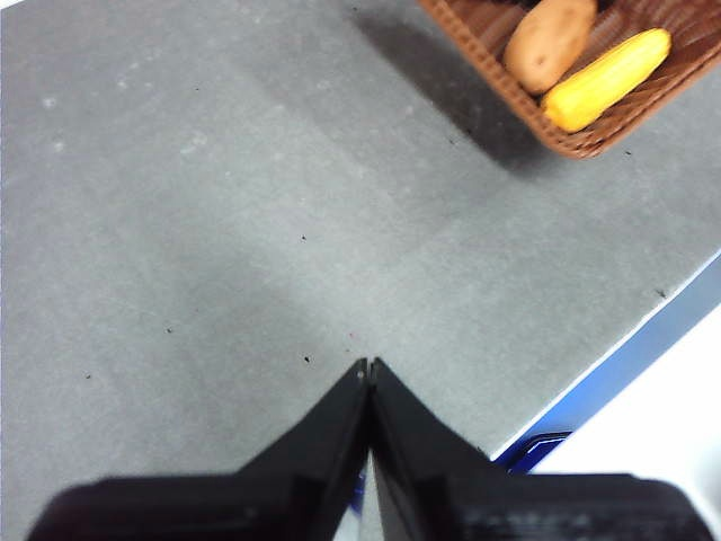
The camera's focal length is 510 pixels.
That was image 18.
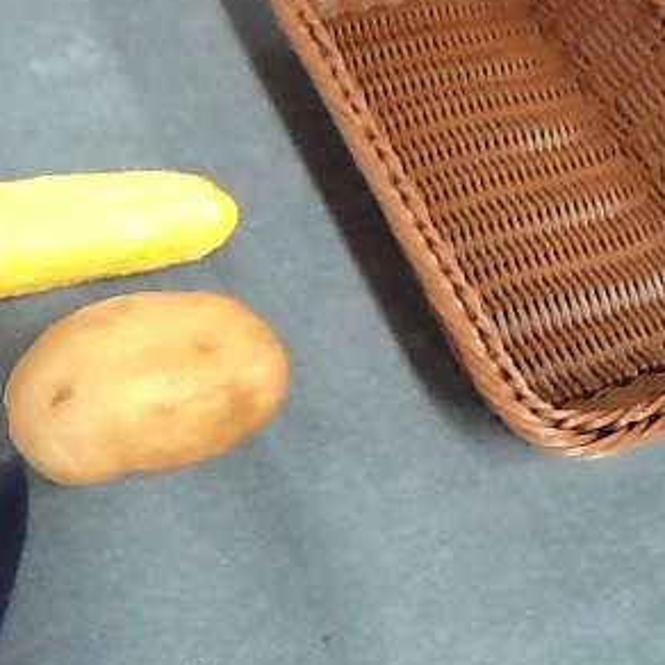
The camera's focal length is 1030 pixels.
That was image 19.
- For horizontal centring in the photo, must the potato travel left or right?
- Right.
